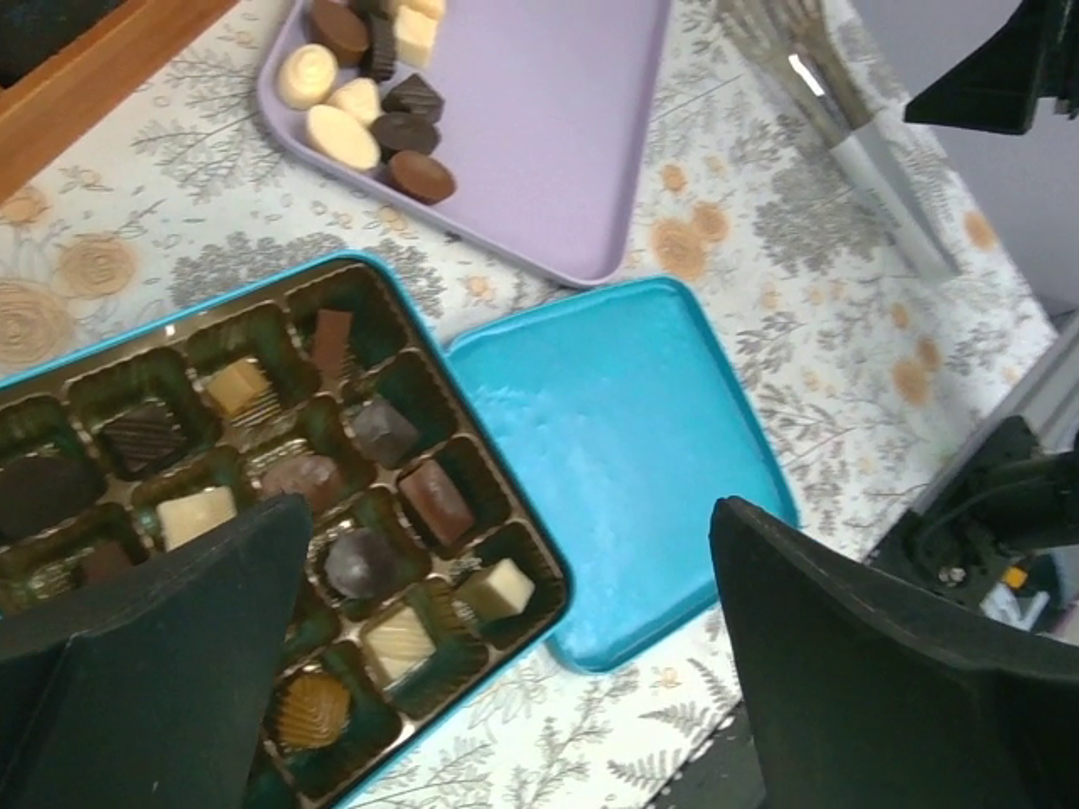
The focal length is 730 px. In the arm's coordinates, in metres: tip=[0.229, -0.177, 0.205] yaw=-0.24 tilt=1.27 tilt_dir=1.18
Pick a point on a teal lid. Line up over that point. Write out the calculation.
Teal lid: pixel (597, 380)
Spot straight below the gripper: (333, 589)
Offset right in the picture ≈ 0.143 m
Offset up in the picture ≈ 0.127 m
Picture right, in the arm's axes = (cos(yaw), sin(yaw)) = (cos(-0.24), sin(-0.24)) = (0.971, -0.238)
Picture up, in the arm's axes = (-sin(yaw), cos(yaw)) = (0.238, 0.971)
Move = offset right * picture right + offset up * picture up = 0.143 * (0.971, -0.238) + 0.127 * (0.238, 0.971) = (0.169, 0.089) m
New position = tip + move = (0.229, -0.177) + (0.169, 0.089) = (0.398, -0.088) m
Distance to move = sqrt(0.169^2 + 0.089^2) = 0.191 m
Already lined up (within 0.02 m)? 0.191 >= 0.02, so no
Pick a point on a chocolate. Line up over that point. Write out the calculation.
Chocolate: pixel (46, 487)
Spot straight below the gripper: (333, 589)
Offset right in the picture ≈ -0.104 m
Offset up in the picture ≈ 0.029 m
Picture right, in the arm's axes = (cos(yaw), sin(yaw)) = (cos(-0.24), sin(-0.24)) = (0.971, -0.238)
Picture up, in the arm's axes = (-sin(yaw), cos(yaw)) = (0.238, 0.971)
Move = offset right * picture right + offset up * picture up = -0.104 * (0.971, -0.238) + 0.029 * (0.238, 0.971) = (-0.094, 0.053) m
New position = tip + move = (0.229, -0.177) + (-0.094, 0.053) = (0.135, -0.124) m
Distance to move = sqrt((-0.094)^2 + 0.053^2) = 0.108 m
Already lined up (within 0.02 m)? 0.108 >= 0.02, so no
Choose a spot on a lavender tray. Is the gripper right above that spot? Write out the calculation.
Lavender tray: pixel (543, 68)
Spot straight below the gripper: (333, 589)
Offset right in the picture ≈ 0.107 m
Offset up in the picture ≈ 0.333 m
Picture right, in the arm's axes = (cos(yaw), sin(yaw)) = (cos(-0.24), sin(-0.24)) = (0.971, -0.238)
Picture up, in the arm's axes = (-sin(yaw), cos(yaw)) = (0.238, 0.971)
Move = offset right * picture right + offset up * picture up = 0.107 * (0.971, -0.238) + 0.333 * (0.238, 0.971) = (0.183, 0.298) m
New position = tip + move = (0.229, -0.177) + (0.183, 0.298) = (0.412, 0.121) m
Distance to move = sqrt(0.183^2 + 0.298^2) = 0.350 m
Lined up (within 0.02 m)? 0.350 >= 0.02, so no
